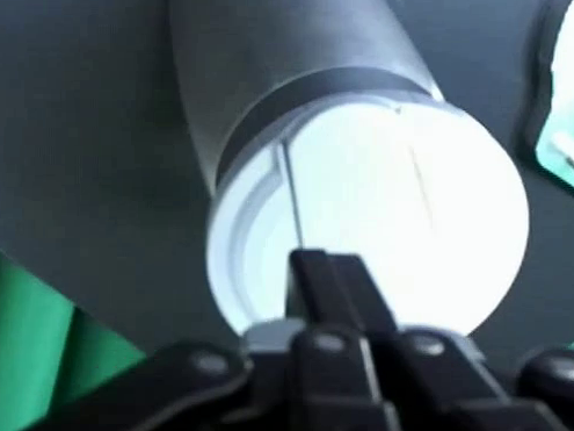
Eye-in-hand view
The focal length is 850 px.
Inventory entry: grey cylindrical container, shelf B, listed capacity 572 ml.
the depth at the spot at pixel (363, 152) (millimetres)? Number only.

214

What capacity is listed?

572 ml

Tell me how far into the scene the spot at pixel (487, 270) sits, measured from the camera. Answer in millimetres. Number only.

237

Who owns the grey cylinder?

Can't tell from the photo

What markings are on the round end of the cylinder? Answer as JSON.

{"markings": "thin lines running across it"}

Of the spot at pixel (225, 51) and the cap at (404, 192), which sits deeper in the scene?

spot at pixel (225, 51)

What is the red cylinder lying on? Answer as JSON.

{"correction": "the cylinder is grey, not red", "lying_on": "a dark surface"}

